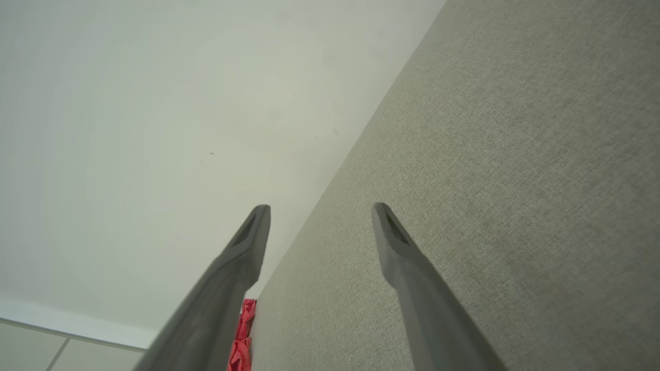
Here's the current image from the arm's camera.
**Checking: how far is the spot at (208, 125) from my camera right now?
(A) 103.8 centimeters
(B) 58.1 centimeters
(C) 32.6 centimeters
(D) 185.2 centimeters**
(B)

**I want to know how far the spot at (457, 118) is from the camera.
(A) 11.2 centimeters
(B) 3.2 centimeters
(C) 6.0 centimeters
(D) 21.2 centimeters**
(D)

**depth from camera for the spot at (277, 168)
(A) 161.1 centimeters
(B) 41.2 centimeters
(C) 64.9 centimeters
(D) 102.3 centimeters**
(C)

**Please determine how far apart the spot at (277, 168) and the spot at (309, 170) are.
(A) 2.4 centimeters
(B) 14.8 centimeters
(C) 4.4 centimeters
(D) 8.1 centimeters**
(D)

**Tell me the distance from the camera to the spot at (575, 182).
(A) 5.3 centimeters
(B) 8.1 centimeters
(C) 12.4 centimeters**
(C)

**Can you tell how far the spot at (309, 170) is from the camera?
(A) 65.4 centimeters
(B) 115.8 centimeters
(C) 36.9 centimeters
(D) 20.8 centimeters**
(A)

